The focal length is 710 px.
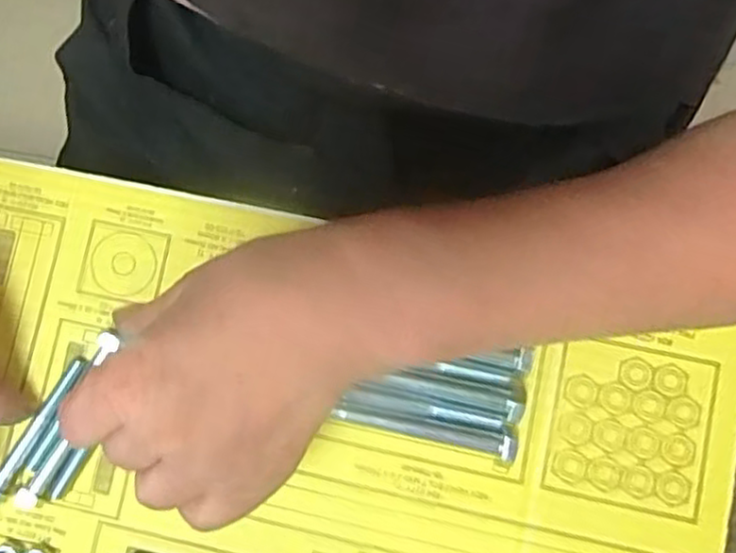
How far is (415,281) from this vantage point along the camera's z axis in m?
0.231

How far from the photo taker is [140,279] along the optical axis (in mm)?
311

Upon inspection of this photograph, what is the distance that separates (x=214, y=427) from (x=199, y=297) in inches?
1.70

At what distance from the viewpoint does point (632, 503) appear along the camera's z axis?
1.071ft

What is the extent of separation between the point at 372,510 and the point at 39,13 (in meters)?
0.993

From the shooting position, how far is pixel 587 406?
331 millimetres

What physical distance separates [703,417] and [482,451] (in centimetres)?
9.6

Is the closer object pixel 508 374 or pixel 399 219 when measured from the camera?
pixel 399 219

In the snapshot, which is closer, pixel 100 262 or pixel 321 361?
pixel 321 361

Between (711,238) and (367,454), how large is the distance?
162 millimetres

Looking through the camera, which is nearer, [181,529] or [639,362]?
[181,529]

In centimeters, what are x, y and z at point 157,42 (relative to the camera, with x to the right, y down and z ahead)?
(-11.1, -12.3, 35.1)

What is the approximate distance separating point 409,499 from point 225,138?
18.7cm

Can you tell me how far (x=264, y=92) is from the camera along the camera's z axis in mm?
323

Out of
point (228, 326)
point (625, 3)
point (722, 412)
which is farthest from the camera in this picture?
point (722, 412)

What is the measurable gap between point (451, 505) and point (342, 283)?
0.137 m

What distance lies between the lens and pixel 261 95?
32.6 cm

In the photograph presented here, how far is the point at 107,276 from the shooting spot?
12.13 inches

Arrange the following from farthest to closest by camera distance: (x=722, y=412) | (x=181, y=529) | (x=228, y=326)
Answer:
(x=722, y=412) → (x=181, y=529) → (x=228, y=326)

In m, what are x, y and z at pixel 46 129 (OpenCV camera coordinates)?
(-0.479, -0.219, 0.977)

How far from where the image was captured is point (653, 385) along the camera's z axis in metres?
0.333

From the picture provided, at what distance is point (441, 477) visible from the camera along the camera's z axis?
0.319 metres

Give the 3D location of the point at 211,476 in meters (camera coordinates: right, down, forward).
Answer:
(-0.054, 0.067, 0.235)
